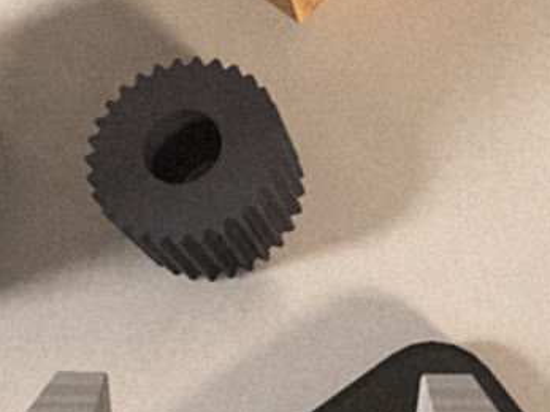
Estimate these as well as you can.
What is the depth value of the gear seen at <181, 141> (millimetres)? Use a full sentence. Looking through the camera, the gear seen at <181, 141> is about 162 millimetres away.
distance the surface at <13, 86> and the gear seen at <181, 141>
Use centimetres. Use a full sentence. The real-world distance between the surface at <13, 86> and the gear seen at <181, 141> is approximately 4.7 centimetres.
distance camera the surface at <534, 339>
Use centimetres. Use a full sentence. From the viewpoint of this photo, the surface at <534, 339> is 15.0 centimetres away.
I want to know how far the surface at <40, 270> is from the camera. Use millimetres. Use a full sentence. From the viewpoint of this photo, the surface at <40, 270> is 172 millimetres away.
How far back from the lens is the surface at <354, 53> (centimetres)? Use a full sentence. The surface at <354, 53> has a depth from the camera of 17.5 centimetres.
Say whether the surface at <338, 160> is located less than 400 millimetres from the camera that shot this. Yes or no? Yes.
